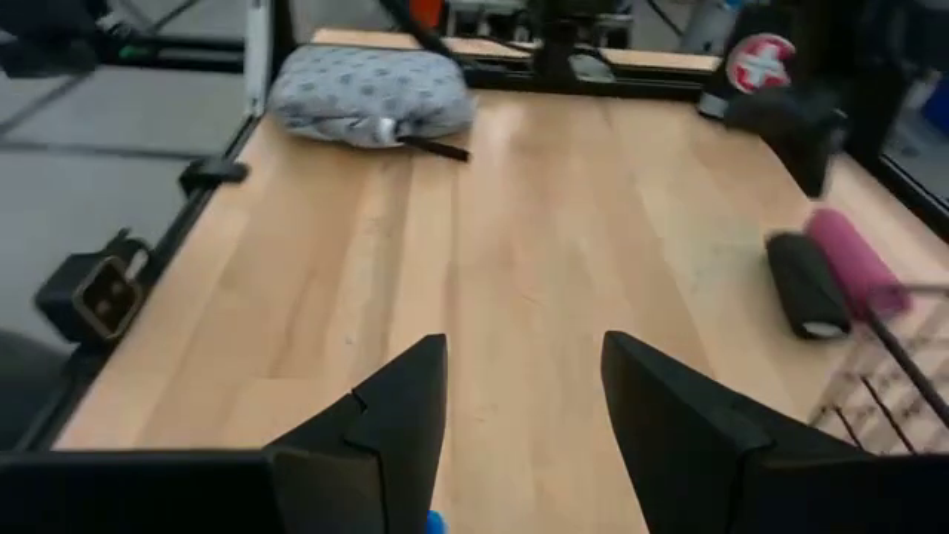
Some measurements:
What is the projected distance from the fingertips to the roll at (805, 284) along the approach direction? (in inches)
9.9 inches
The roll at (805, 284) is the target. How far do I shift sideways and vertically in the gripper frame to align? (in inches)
right: 9.8 inches / down: 3.4 inches
